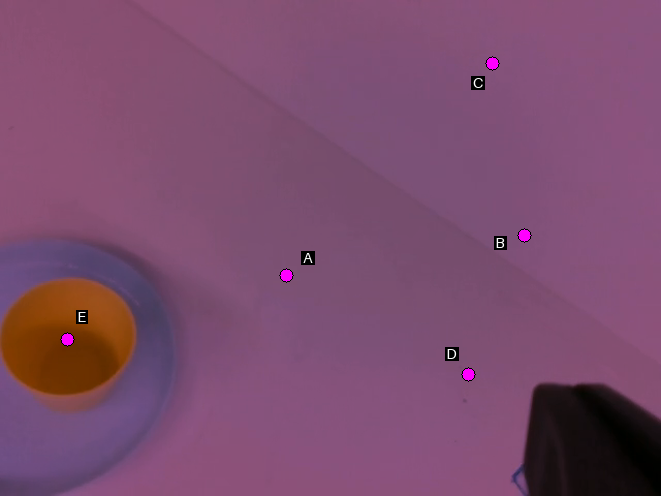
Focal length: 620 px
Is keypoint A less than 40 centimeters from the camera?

no

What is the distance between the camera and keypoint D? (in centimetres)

54.2 centimeters

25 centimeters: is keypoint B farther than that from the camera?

yes

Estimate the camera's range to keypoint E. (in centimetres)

45.2 centimeters

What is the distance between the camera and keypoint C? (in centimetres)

48.6 centimeters

